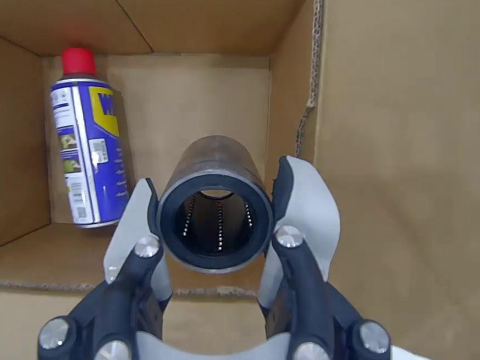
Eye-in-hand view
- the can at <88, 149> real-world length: 7.8 inches.
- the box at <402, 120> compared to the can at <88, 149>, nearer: The box.
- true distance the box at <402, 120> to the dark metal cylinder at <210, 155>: 4.3 inches.
